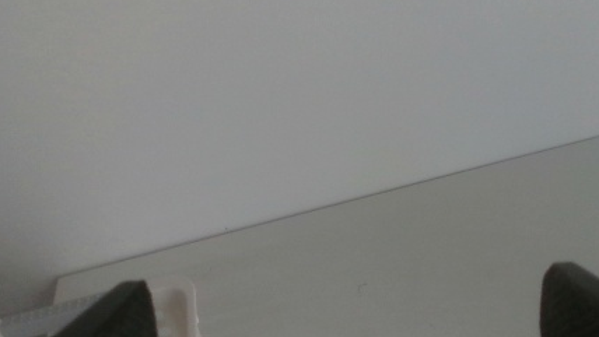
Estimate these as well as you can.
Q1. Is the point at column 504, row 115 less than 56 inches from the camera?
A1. yes

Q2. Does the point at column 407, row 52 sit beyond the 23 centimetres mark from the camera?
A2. yes

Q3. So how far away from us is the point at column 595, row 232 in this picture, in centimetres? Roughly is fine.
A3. Somewhere near 56 centimetres.

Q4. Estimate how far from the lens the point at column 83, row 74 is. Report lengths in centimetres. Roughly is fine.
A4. About 53 centimetres.

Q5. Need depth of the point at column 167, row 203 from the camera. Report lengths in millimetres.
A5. Its depth is about 637 millimetres.

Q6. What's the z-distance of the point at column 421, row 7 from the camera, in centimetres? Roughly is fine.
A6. It's about 54 centimetres away.

